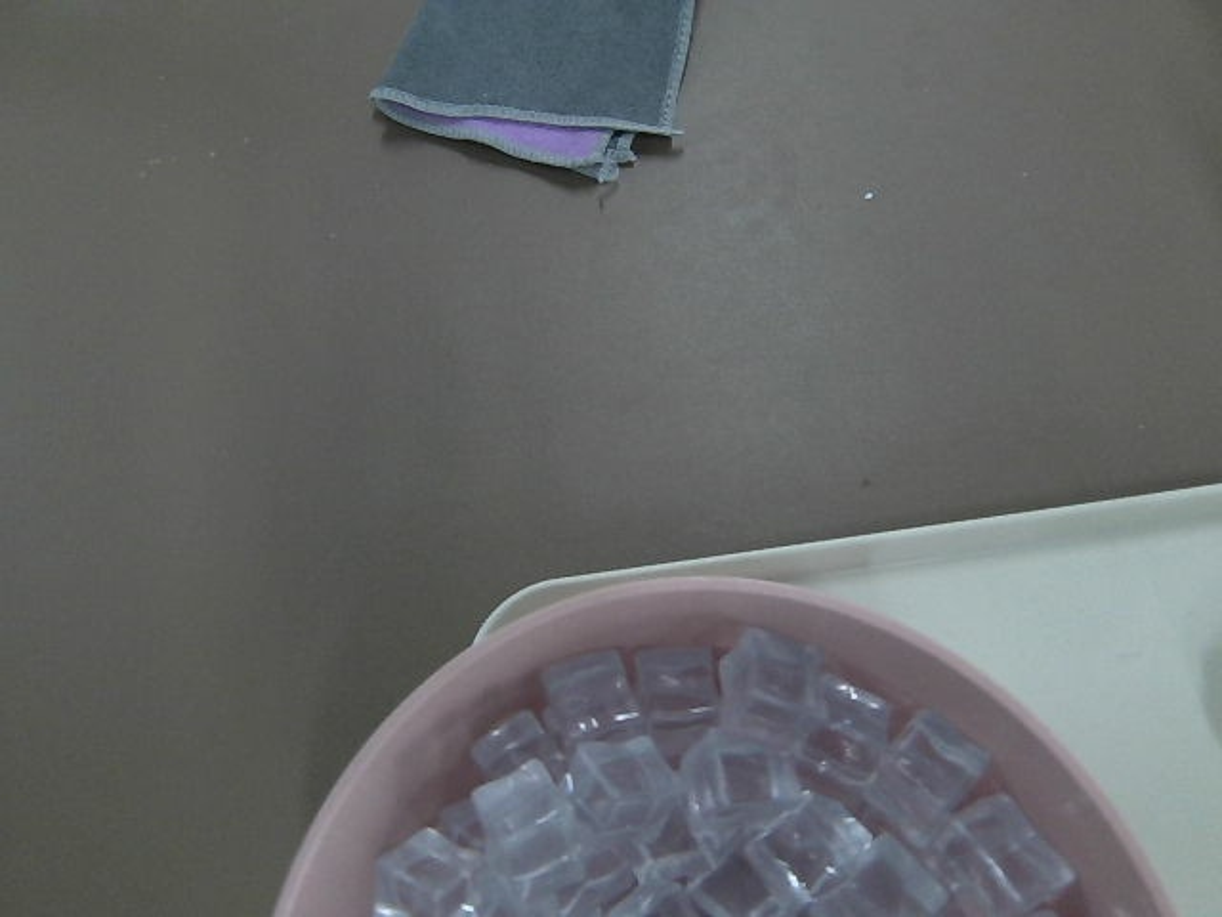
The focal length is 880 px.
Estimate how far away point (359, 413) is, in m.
0.352
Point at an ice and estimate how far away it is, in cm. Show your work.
Location: (930, 765)
Edge pixels: (885, 822), (959, 732)
Span in the image = √((959 - 885)² + (822 - 732)²) = 117 px
True span ≈ 3.0 cm
Depth = focal length · true span / span in the image = 880 · 3.0 / 117 = 22.6 cm
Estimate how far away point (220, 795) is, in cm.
30.7
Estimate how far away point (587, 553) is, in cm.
32.3
